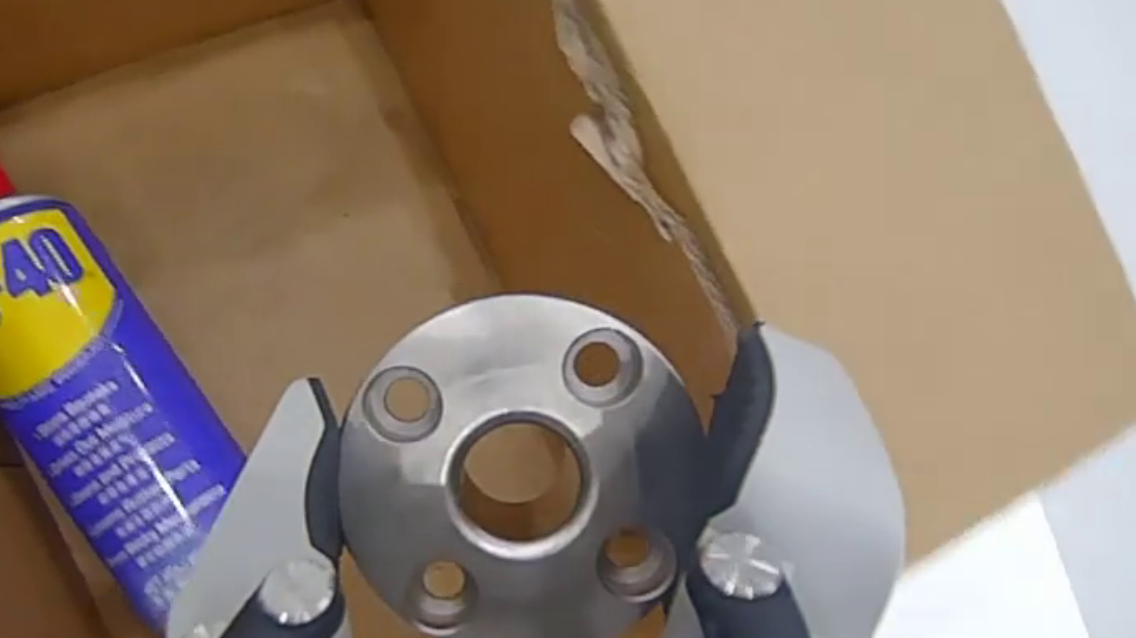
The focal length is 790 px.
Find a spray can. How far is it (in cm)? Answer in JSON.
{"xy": [19, 285], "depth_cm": 26.8}
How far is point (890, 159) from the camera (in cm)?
23.0
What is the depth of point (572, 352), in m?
0.117
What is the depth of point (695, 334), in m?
0.244
